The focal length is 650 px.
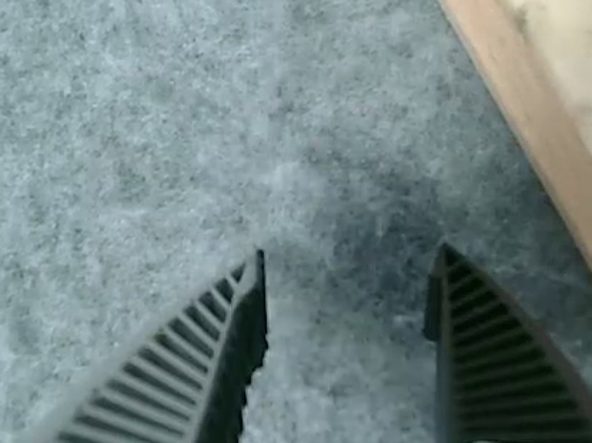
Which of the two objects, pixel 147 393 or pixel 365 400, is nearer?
pixel 147 393

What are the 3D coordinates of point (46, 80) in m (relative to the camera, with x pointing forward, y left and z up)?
(0.168, 0.064, 0.037)

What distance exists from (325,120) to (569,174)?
5.3cm

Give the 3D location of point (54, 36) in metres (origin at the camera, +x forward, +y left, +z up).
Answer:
(0.168, 0.062, 0.048)

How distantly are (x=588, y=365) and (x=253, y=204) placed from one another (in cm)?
7.8

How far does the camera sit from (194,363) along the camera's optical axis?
0.10 meters

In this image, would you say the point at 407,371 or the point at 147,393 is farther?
the point at 407,371

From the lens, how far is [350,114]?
0.14 metres

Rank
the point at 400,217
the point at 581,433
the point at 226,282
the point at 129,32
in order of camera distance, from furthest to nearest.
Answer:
the point at 129,32 > the point at 400,217 > the point at 226,282 > the point at 581,433

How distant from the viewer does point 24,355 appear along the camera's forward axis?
0.17 metres

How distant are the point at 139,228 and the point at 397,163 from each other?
64mm

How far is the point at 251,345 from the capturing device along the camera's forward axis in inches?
4.59

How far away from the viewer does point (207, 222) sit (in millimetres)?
153

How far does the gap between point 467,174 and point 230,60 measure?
0.203 feet

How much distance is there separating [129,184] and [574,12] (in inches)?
4.27

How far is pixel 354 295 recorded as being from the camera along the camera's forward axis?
0.460 feet

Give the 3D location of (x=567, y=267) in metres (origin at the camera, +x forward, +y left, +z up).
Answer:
(0.132, -0.055, -0.009)

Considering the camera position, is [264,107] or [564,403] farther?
[264,107]

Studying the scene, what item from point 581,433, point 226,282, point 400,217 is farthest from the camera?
point 400,217

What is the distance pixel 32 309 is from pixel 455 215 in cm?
10.6

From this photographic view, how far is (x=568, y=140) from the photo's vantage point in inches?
5.03

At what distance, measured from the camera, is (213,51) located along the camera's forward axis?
0.509ft

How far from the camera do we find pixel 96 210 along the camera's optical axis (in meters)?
0.16
